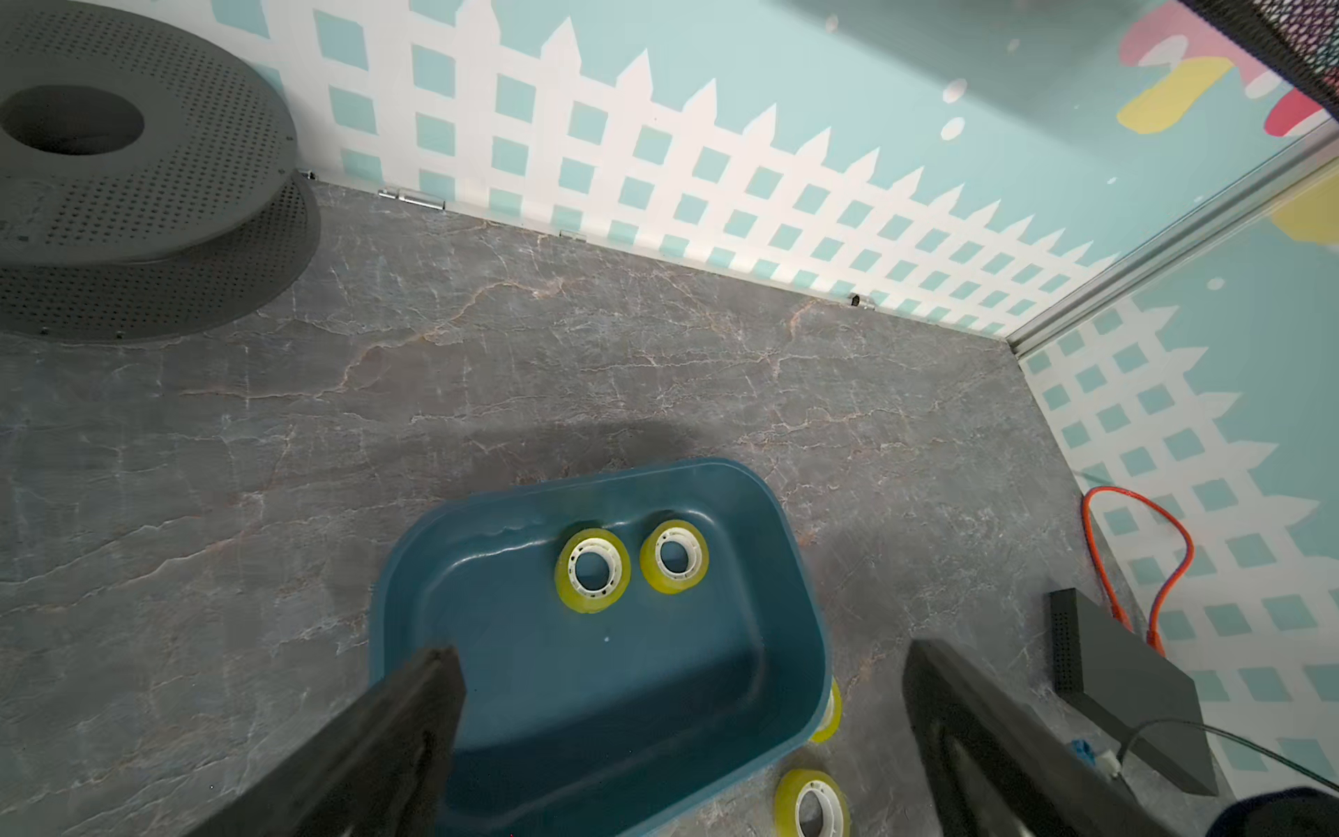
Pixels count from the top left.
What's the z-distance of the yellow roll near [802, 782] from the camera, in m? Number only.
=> 0.301
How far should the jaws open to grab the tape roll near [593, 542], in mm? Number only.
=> 49
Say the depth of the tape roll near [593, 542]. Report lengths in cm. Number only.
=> 31.6
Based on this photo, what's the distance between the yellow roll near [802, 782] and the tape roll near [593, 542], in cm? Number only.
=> 19.8
